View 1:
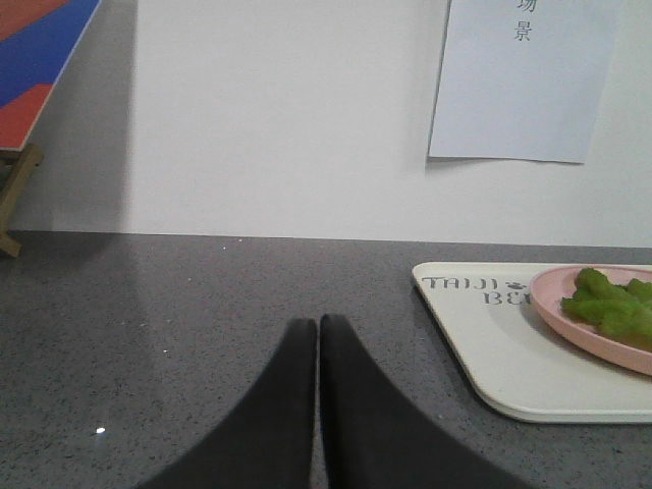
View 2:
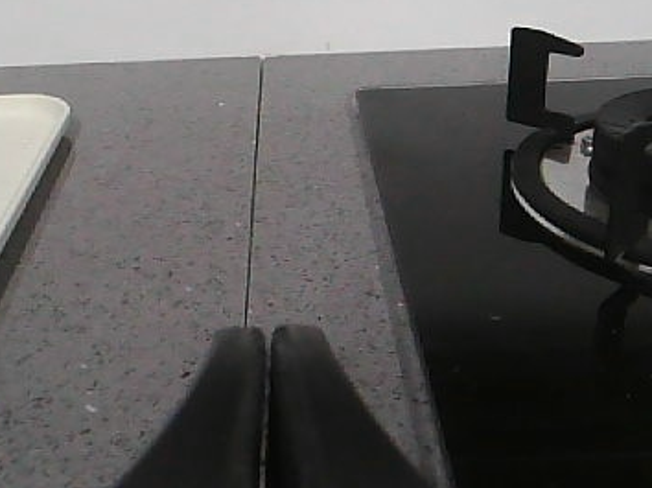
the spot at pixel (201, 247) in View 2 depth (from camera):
0.40 meters
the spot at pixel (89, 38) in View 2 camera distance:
0.65 meters
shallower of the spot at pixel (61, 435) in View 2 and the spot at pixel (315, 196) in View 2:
the spot at pixel (61, 435) in View 2
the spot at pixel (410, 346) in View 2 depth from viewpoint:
0.33 meters
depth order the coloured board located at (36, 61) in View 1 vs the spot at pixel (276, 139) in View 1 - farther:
the spot at pixel (276, 139) in View 1
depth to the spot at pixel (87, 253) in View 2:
0.40 meters
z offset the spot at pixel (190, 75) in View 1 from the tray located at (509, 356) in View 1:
0.25 meters
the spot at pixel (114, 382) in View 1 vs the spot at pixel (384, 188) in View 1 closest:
the spot at pixel (114, 382) in View 1
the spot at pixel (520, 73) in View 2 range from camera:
0.47 meters
